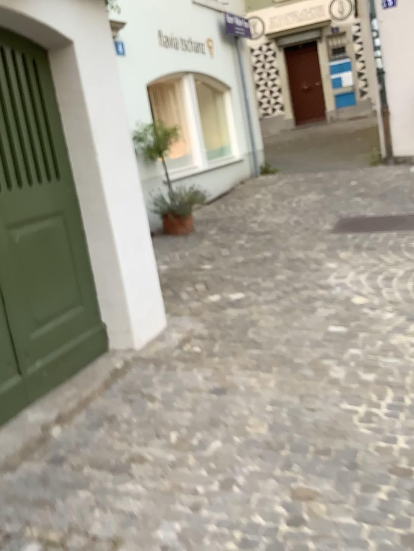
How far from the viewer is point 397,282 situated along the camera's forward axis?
4760 mm

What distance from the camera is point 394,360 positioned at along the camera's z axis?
3435 millimetres

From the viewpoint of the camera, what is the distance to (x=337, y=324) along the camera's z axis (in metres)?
4.04

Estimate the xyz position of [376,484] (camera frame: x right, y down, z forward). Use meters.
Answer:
(0.61, 0.75, 2.37)

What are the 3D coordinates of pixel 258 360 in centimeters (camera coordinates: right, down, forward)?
(28, 47, 360)

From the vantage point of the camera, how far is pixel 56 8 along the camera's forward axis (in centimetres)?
342

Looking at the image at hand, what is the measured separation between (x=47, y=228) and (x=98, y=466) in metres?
1.44

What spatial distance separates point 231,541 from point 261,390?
1.15 m

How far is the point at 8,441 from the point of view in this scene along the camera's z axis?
2.88 metres

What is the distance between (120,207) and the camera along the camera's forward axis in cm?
384

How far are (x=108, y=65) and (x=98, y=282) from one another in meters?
1.29

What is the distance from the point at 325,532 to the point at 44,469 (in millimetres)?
1175

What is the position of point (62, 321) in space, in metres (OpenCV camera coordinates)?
(-0.80, 0.26, 3.61)

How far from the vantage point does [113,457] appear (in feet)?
8.90

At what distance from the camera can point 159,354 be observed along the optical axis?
12.6ft

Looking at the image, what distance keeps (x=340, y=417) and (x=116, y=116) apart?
7.16 feet

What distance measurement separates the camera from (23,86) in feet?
11.3
